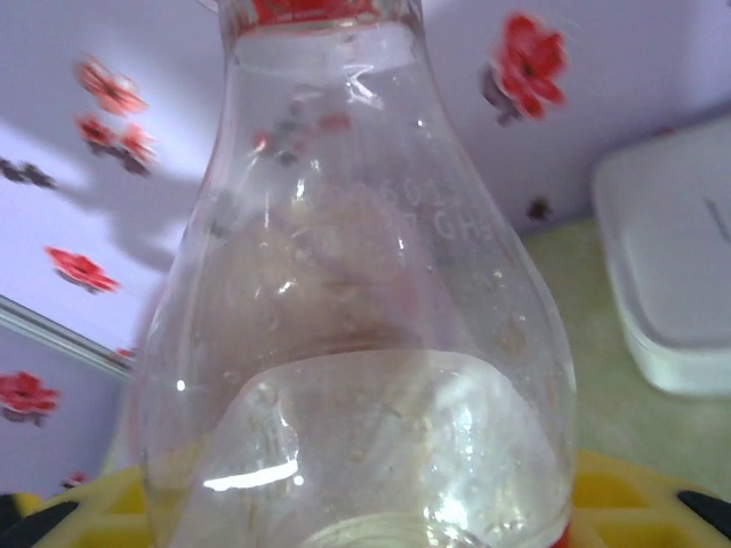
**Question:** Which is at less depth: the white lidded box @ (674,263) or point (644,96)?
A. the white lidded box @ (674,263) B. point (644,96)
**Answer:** A.

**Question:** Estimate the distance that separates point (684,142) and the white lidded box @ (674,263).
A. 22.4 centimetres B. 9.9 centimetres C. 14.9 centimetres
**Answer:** C.

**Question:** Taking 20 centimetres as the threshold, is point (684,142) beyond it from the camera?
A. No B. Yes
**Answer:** B.

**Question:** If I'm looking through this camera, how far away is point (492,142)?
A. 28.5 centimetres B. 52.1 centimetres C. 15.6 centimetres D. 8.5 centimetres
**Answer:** B.

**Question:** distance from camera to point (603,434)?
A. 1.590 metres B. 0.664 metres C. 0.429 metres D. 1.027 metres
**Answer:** C.

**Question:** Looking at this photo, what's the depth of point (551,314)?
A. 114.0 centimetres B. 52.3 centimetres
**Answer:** B.

